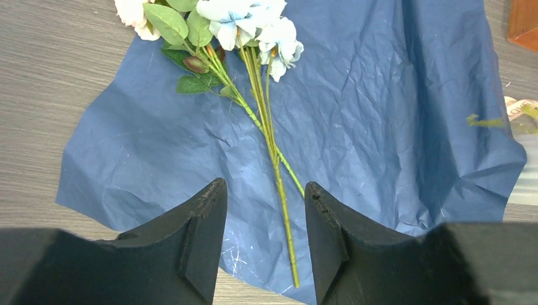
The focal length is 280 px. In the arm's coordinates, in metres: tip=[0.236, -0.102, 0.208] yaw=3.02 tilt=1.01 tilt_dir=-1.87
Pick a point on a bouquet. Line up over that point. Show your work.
Bouquet: at (254, 34)
Going straight down, the gripper lands at: (223, 185)
Gap right in the image ≈ 0.023 m
Gap up in the image ≈ 0.161 m
Image right, in the arm's axes = (cos(yaw), sin(yaw)) = (cos(3.02), sin(3.02)) = (-0.993, 0.121)
Image up, in the arm's axes = (-sin(yaw), cos(yaw)) = (-0.121, -0.993)
Move = gap right × image right + gap up × image up = 0.023 × (-0.993, 0.121) + 0.161 × (-0.121, -0.993) = (-0.042, -0.157) m
Goal = tip + move = (0.236, -0.102) + (-0.042, -0.157) = (0.194, -0.259) m
Length of the move = √((-0.042)² + (-0.157)²) = 0.163 m
Lined up already (within 0.02 m)? 0.163 ≥ 0.02, so no
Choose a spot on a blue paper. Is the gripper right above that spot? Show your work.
Blue paper: at (378, 96)
Going straight down, the gripper lands at: (223, 185)
Gap right in the image ≈ 0.218 m
Gap up in the image ≈ 0.127 m
Image right, in the arm's axes = (cos(yaw), sin(yaw)) = (cos(3.02), sin(3.02)) = (-0.993, 0.121)
Image up, in the arm's axes = (-sin(yaw), cos(yaw)) = (-0.121, -0.993)
Move = gap right × image right + gap up × image up = 0.218 × (-0.993, 0.121) + 0.127 × (-0.121, -0.993) = (-0.232, -0.100) m
Goal = tip + move = (0.236, -0.102) + (-0.232, -0.100) = (0.004, -0.202) m
Length of the move = √((-0.232)² + (-0.100)²) = 0.253 m
Lined up (within 0.02 m)? 0.253 ≥ 0.02, so no
